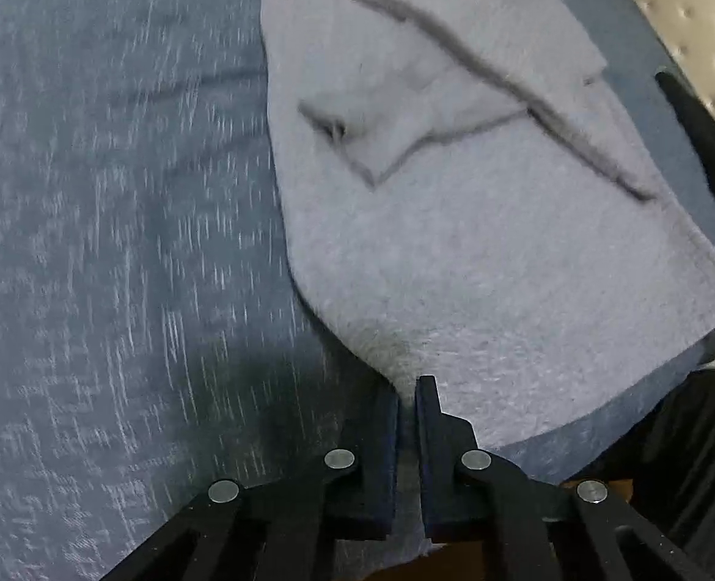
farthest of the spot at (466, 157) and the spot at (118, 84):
The spot at (466, 157)
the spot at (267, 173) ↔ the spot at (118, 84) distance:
4.8in
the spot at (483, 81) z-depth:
10.6in
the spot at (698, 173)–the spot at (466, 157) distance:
23.9in
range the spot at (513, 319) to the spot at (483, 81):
8.1in
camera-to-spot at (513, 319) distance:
8.4in
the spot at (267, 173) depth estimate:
7.4in
